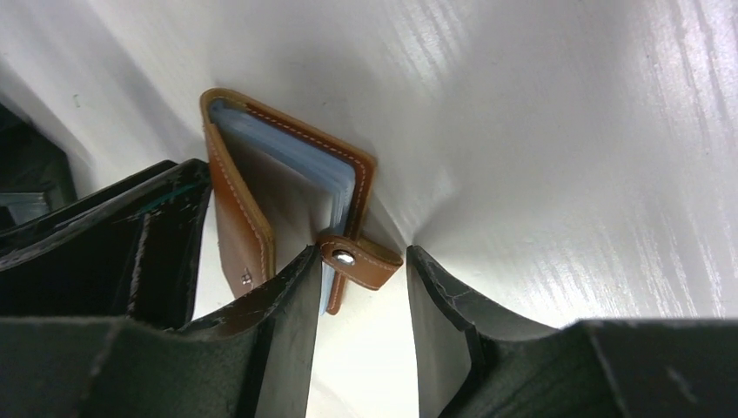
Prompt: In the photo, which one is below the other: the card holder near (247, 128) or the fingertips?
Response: the fingertips

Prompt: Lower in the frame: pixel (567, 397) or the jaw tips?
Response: pixel (567, 397)

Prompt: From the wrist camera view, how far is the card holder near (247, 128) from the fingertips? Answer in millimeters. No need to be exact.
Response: 64 millimeters

